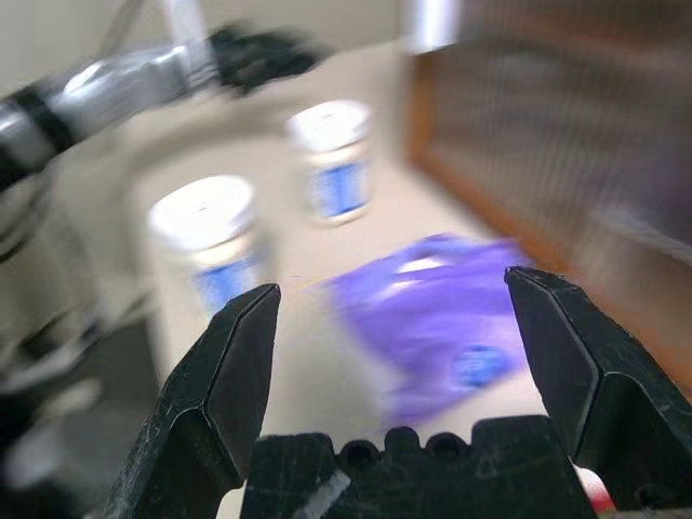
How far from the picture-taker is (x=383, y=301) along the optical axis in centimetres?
26.3

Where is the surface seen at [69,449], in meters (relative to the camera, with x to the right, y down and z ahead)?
(-0.253, 0.177, 0.387)

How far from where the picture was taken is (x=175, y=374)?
7.3 cm

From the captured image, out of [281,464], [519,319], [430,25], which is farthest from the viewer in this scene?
[430,25]

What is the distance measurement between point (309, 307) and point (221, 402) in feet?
0.809

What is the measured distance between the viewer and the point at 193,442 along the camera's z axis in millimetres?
68

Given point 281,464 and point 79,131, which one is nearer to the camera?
point 281,464

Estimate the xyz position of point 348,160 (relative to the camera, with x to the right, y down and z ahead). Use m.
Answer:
(0.005, -0.084, 0.369)

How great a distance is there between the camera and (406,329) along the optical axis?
24.5 centimetres

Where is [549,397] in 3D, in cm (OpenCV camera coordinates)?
(4.1, 2.8, 8.5)

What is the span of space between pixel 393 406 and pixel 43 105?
0.369m

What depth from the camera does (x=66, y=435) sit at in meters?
0.392

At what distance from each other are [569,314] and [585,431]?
0.021m

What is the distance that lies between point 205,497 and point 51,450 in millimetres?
411

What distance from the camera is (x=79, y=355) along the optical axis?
0.842 metres

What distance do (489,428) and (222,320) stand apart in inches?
2.11

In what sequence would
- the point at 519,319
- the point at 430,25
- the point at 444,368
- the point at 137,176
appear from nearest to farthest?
the point at 519,319 → the point at 444,368 → the point at 430,25 → the point at 137,176

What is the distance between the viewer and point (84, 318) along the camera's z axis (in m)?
0.860

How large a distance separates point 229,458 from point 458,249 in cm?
24.0

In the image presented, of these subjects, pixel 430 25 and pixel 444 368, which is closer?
pixel 444 368

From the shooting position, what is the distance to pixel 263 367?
0.094m

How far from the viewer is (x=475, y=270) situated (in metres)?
0.271

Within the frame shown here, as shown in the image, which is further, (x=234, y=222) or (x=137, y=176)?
(x=137, y=176)
